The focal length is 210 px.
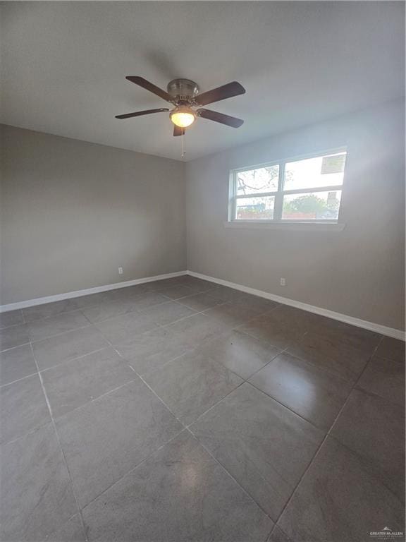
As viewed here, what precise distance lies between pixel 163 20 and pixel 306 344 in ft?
9.68

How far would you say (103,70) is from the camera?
181 cm

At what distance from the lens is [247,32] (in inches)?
57.1

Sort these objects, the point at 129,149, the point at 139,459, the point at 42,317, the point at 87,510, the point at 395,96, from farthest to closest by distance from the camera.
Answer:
the point at 129,149 → the point at 42,317 → the point at 395,96 → the point at 139,459 → the point at 87,510

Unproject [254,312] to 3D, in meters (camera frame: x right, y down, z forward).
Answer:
(0.76, 0.61, 3.11)

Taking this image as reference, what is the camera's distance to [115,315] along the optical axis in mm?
3041

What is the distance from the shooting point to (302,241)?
10.2 feet

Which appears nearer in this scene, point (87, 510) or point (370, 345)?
point (87, 510)

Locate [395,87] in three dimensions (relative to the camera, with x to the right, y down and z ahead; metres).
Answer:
(1.83, -1.73, 2.02)

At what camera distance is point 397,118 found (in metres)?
2.22

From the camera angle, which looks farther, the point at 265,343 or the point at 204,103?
the point at 265,343

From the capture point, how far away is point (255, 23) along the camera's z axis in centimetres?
138

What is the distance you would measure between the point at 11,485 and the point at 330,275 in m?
3.41

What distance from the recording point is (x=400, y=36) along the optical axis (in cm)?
146

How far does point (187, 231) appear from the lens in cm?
507

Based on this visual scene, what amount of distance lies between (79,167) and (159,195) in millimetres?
1511

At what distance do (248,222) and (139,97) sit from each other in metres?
2.32

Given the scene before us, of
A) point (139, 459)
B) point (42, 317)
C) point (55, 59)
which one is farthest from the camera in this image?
point (42, 317)

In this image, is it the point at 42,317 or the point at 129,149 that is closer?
the point at 42,317

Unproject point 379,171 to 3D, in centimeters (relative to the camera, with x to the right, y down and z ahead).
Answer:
(198, -111, 238)

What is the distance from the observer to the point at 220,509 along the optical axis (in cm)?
101

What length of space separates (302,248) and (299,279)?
18.7 inches

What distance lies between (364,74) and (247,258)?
2.57m
